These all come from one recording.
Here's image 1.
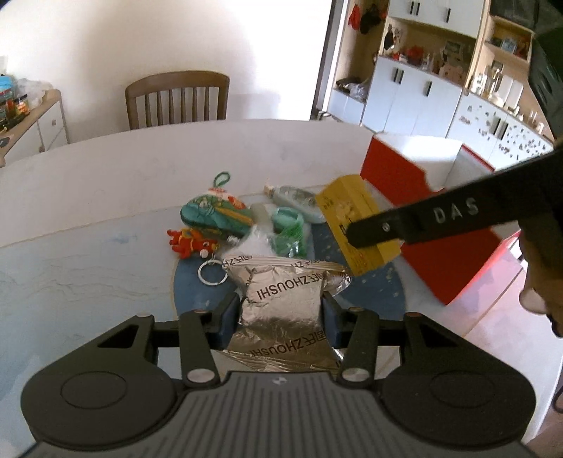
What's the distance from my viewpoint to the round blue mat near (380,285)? 10.7 inches.
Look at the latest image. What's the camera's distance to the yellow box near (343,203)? 7.4 inches.
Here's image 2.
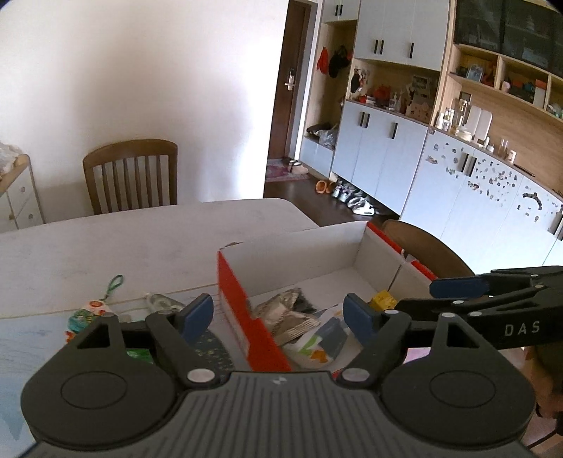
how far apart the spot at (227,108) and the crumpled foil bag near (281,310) 45.4 inches.
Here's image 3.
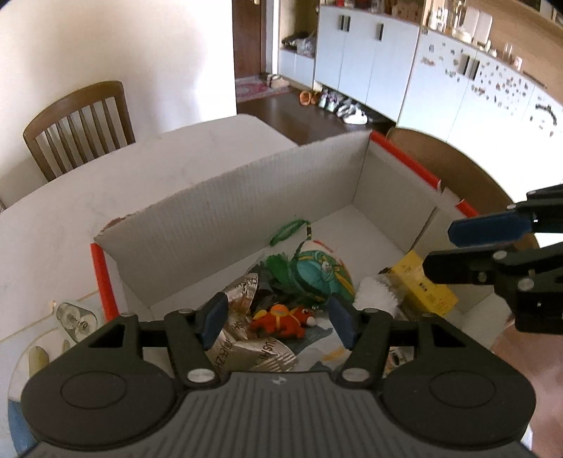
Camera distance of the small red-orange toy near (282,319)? 7.6 inches.
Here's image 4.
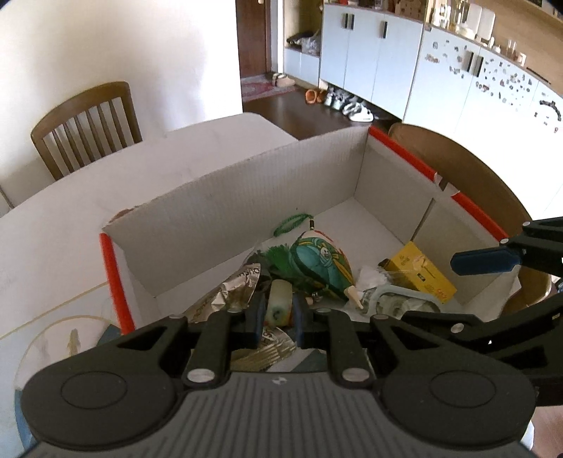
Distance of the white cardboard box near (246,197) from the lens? 9.4 inches.
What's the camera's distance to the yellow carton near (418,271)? 8.7 inches.
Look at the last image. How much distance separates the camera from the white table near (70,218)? 12.7 inches.
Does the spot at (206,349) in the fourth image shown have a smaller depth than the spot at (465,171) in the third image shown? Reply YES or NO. YES.
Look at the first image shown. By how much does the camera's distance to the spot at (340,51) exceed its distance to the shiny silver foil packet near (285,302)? 92.4 inches.
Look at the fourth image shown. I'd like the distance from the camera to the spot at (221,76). 41.5 inches.
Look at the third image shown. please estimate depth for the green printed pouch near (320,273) 7.9 inches.
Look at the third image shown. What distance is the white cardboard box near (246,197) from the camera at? 8.8 inches.
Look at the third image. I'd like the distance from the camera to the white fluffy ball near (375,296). 8.9 inches.
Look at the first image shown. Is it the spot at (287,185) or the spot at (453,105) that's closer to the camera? The spot at (287,185).
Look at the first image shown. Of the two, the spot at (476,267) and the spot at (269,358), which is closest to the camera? The spot at (269,358).
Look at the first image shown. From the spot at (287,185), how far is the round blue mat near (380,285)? 7.1 inches.
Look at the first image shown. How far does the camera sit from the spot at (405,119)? 80.3 inches.
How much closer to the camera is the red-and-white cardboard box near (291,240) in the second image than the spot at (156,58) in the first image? 17.7 inches.
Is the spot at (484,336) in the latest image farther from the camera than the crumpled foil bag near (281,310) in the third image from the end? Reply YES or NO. NO.
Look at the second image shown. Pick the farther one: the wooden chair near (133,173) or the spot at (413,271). The wooden chair near (133,173).
